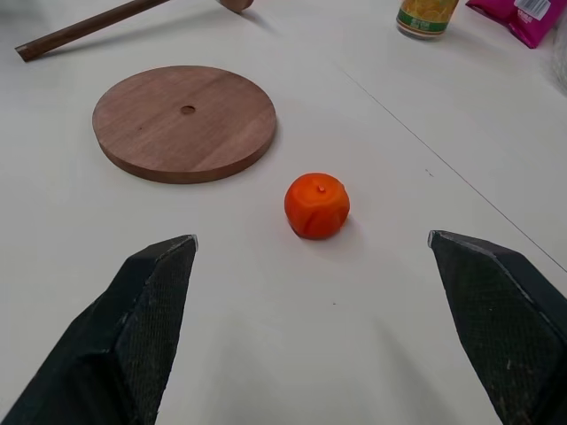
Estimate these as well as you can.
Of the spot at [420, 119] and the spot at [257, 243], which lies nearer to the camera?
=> the spot at [257, 243]
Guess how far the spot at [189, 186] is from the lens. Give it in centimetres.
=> 23.9 centimeters
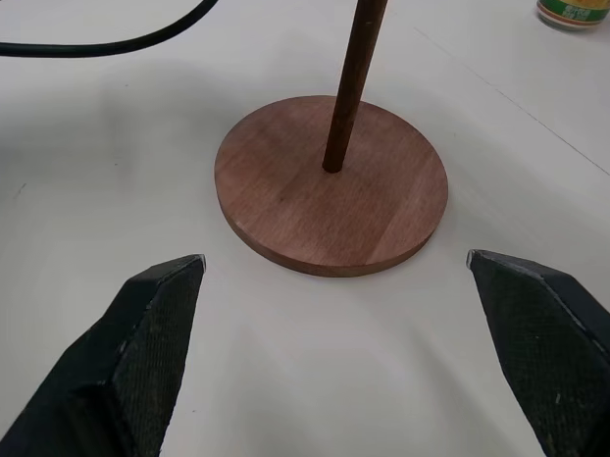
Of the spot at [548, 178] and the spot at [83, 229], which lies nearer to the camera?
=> the spot at [83, 229]
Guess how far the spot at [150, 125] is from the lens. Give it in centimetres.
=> 25.4 centimeters
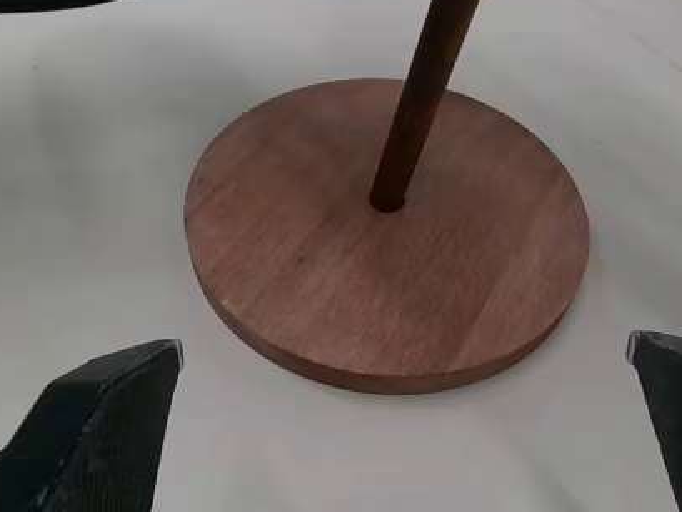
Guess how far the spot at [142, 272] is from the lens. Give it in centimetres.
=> 21.7 centimeters
